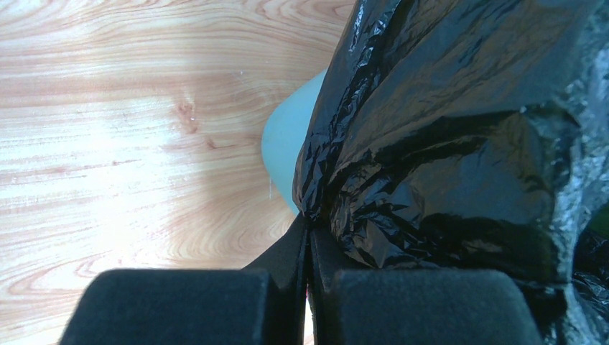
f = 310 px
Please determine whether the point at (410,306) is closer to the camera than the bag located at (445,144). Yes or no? Yes.
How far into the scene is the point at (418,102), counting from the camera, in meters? About 0.090 meters.
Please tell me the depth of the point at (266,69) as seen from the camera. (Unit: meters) The depth is 0.282 meters.
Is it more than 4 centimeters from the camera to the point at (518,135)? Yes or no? Yes.
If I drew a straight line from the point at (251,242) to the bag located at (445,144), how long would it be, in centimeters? It comes to 24.2 centimeters.
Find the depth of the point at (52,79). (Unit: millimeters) Approximately 226 millimeters.
